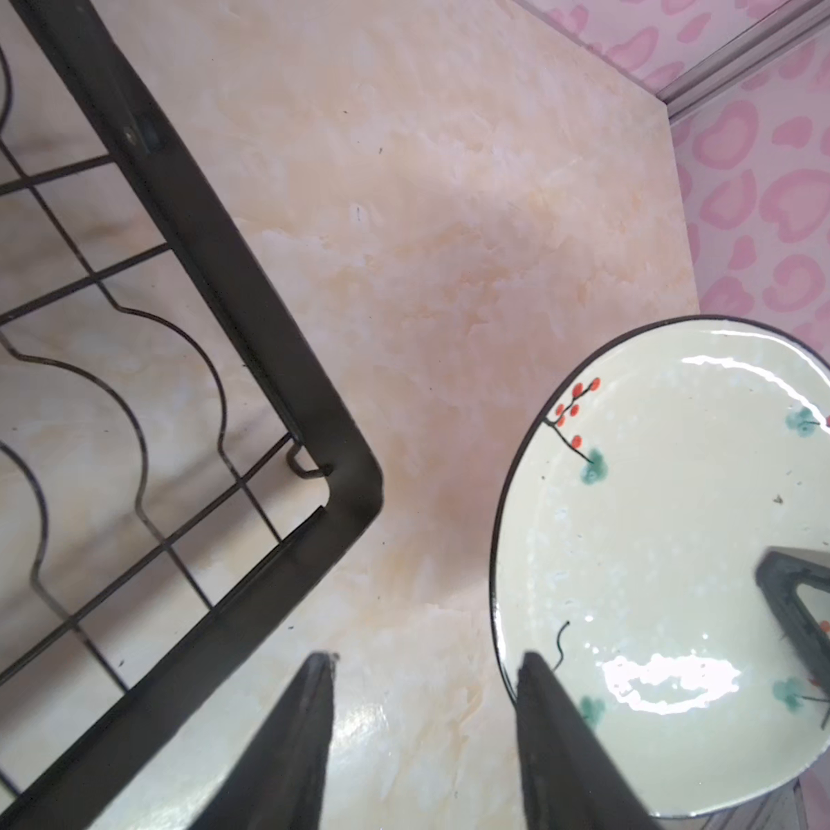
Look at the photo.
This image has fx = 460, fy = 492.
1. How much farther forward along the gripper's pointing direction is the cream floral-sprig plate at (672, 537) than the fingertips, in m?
0.099 m
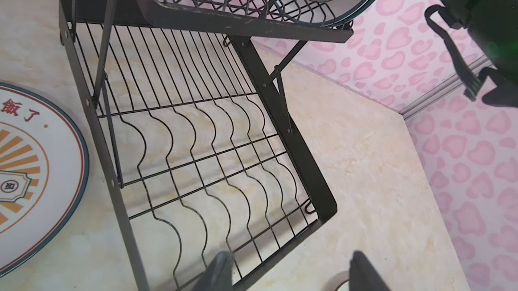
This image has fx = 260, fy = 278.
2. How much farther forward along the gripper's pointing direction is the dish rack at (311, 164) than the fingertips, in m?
0.309 m
